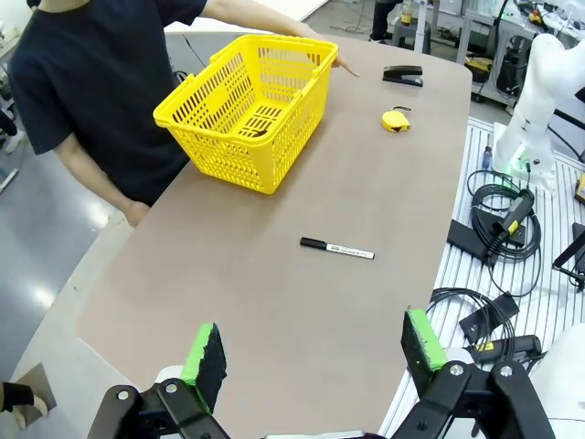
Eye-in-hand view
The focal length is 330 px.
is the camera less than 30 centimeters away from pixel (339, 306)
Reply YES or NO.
NO
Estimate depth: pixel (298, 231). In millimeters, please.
~625 millimeters
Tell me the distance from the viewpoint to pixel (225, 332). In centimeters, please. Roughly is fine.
~53 centimeters
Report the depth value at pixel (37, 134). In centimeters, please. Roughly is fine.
~54 centimeters
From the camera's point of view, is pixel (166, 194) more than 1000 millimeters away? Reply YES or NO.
NO
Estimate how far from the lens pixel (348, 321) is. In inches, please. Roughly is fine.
~21 inches
